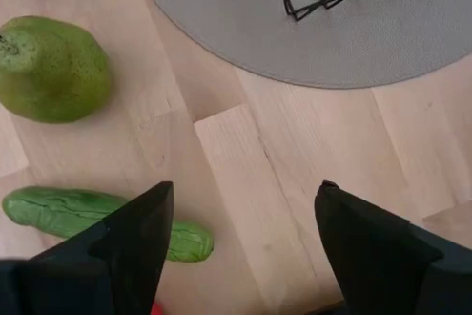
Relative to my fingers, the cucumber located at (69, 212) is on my left.
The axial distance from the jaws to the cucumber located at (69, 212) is 9 cm.
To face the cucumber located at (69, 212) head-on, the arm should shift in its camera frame down.
